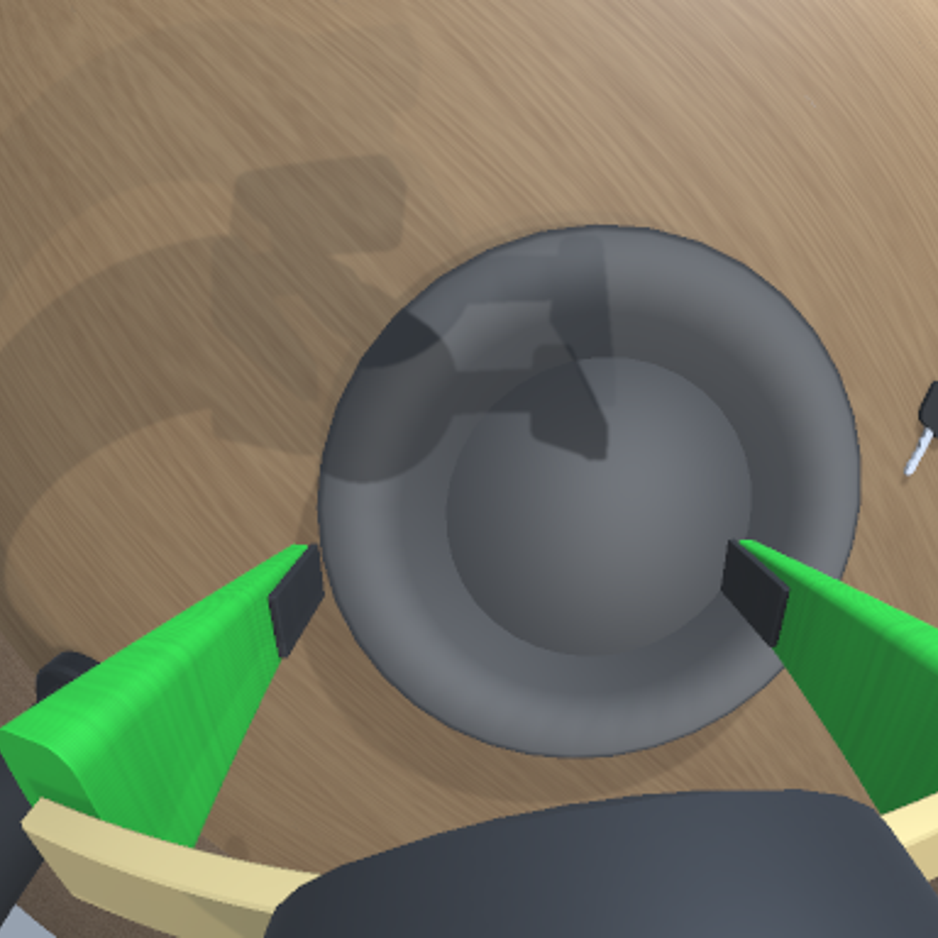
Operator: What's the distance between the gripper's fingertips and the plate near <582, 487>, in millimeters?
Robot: 93 millimeters
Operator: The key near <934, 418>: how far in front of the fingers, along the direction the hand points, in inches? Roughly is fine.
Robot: 3 inches
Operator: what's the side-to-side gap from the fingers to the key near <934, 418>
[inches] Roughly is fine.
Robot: right: 9 inches
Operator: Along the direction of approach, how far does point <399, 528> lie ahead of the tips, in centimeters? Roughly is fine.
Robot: 8 centimeters
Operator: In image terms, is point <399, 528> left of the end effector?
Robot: yes
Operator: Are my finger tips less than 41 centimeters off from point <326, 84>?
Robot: yes
